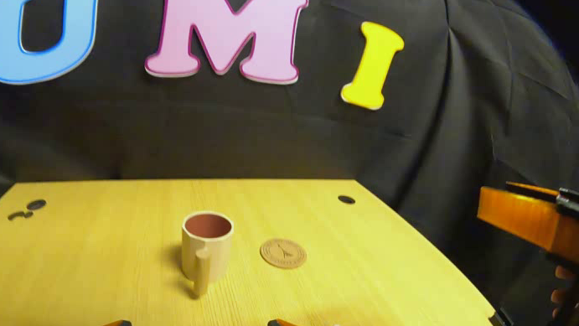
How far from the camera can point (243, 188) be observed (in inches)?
28.15

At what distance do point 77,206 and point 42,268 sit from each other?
224mm

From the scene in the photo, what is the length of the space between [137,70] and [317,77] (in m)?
0.439

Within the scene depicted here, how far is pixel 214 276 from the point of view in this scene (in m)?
0.369

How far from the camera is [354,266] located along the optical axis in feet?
1.624

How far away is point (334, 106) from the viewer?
754 mm

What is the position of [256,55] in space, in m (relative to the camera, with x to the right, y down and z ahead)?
(-0.057, -0.288, 0.590)

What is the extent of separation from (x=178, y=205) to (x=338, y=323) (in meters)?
0.440

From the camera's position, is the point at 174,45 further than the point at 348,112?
No

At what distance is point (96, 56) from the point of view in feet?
1.409

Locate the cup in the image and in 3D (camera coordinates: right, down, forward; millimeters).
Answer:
(207, 241), at (-107, 119, 330)

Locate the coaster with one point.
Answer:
[282, 253]

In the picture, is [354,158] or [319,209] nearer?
[319,209]

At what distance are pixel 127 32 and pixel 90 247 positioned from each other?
513 millimetres

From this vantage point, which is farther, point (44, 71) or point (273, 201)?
point (273, 201)

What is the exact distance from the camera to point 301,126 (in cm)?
74.2

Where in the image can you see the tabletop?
[69,266]

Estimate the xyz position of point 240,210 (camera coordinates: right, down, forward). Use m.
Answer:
(-0.112, 0.124, 0.600)

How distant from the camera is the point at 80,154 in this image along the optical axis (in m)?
0.517

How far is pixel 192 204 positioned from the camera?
58.3 cm
